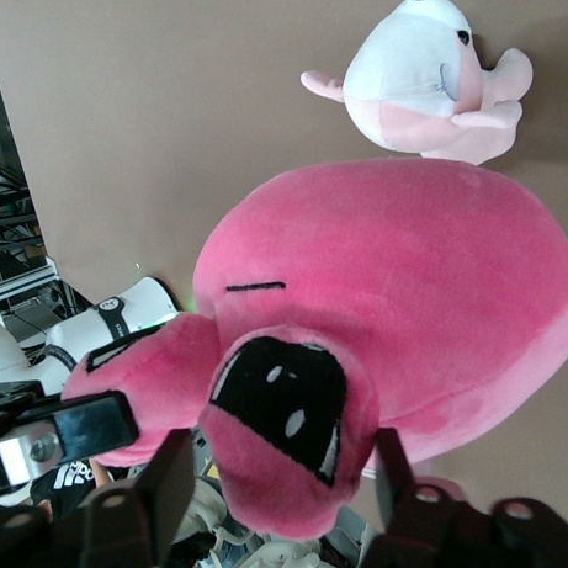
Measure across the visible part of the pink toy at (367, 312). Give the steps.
Actual size ≈ 19.8 cm
Opposite edges: (126, 464), (540, 204)
Size in pixels = √((540 - 126)² + (464 - 204)²) = 489 px
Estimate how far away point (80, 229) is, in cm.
125.4
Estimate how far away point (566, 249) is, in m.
0.180
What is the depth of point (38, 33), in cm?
100.5
